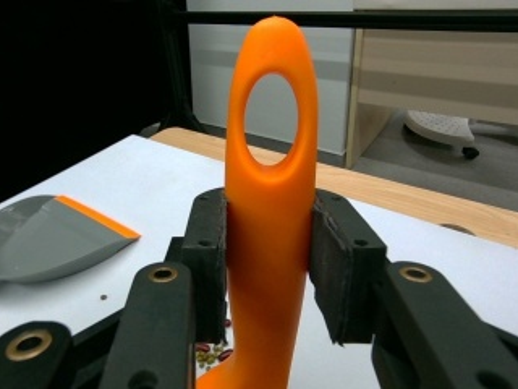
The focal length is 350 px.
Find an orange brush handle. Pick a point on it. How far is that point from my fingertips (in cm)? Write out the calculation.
Where the fingertips would meet: pixel (263, 214), depth ≈ 11.2 cm
Orange brush handle: pixel (267, 190), depth ≈ 8.7 cm
Ahead = object depth - fingertip depth = 8.7 - 11.2 = -2.5 cm
Right of the fingertips ≈ -0.1 cm
Down from the fingertips ≈ -0.7 cm
Total distance = √(ahead² + right² + down²) = √((-2.5)² + (-0.1)² + (-0.7)²) = 2.6 cm
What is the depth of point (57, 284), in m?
0.376
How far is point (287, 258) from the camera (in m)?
0.096
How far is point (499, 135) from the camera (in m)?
1.735
